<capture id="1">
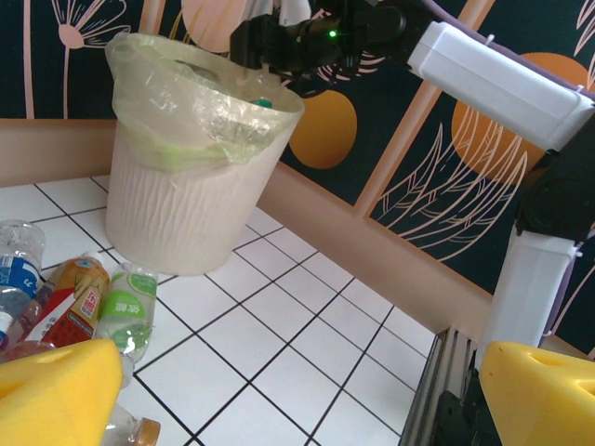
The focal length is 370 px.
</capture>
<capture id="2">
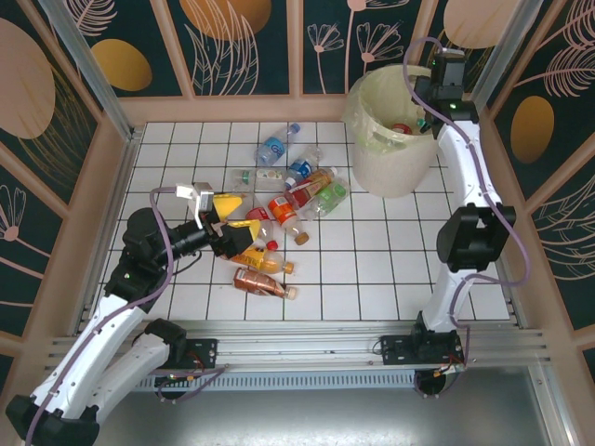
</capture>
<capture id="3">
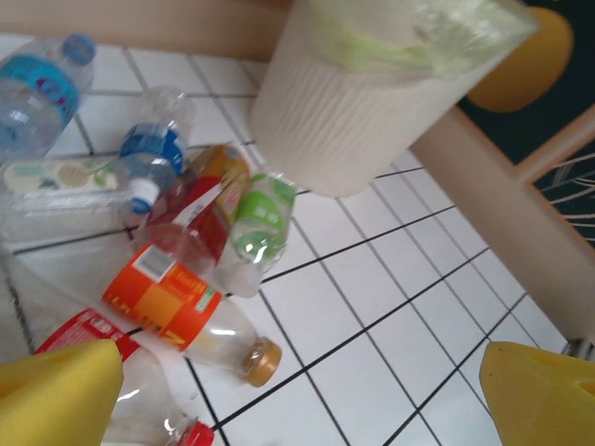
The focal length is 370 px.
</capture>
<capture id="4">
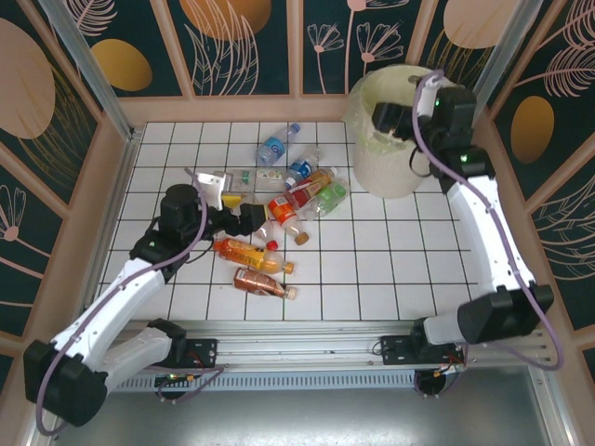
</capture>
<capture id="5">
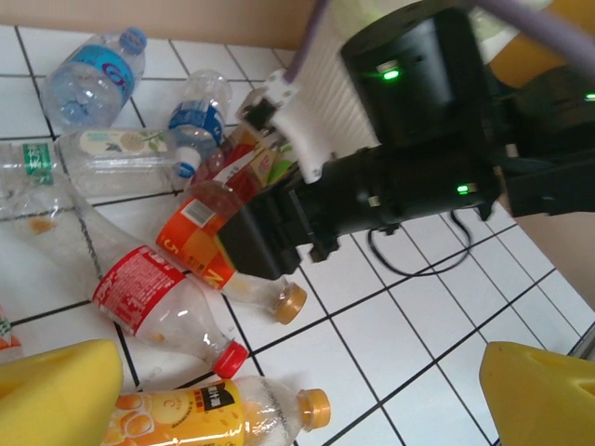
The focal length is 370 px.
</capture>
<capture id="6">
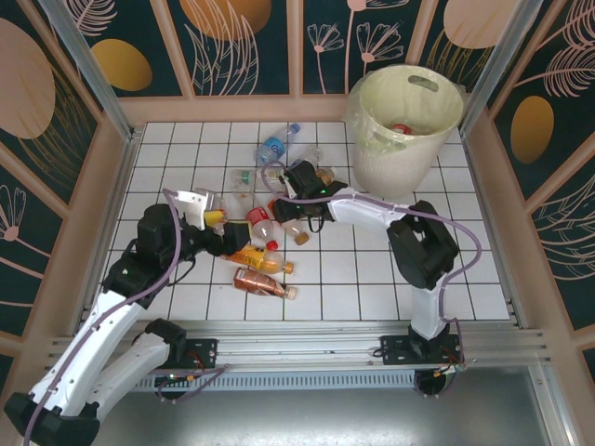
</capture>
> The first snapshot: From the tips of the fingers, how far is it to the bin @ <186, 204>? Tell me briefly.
425 millimeters.
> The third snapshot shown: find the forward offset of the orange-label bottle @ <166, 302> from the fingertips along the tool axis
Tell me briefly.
About 153 millimeters along the axis.
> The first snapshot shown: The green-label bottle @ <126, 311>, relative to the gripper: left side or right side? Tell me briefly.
Left, that's it.
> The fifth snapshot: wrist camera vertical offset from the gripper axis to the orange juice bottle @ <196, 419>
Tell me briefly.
Around 153 millimeters down, I think.
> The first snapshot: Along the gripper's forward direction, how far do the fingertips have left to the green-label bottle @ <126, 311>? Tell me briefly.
Something like 261 millimeters.
